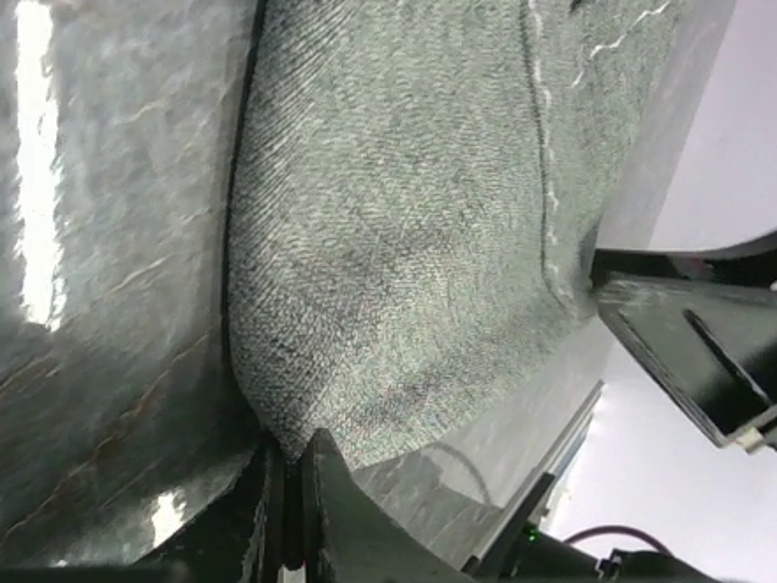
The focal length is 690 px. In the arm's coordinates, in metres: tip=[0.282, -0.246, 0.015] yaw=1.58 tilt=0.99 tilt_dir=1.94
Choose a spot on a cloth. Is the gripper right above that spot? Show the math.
Cloth: pixel (451, 90)
Going straight down, the gripper lands at: (261, 430)
Offset right in the picture ≈ 0.055 m
Offset up in the picture ≈ 0.064 m
Picture right, in the arm's axes = (cos(yaw), sin(yaw)) = (cos(1.58), sin(1.58)) = (-0.009, 1.000)
Picture up, in the arm's axes = (-sin(yaw), cos(yaw)) = (-1.000, -0.009)
Move = offset right × picture right + offset up × picture up = 0.055 × (-0.009, 1.000) + 0.064 × (-1.000, -0.009) = (-0.064, 0.054) m
New position = tip + move = (0.282, -0.246) + (-0.064, 0.054) = (0.218, -0.192) m
Length of the move = √((-0.064)² + 0.054²) = 0.084 m
Lined up (within 0.02 m)? 0.084 ≥ 0.02, so no
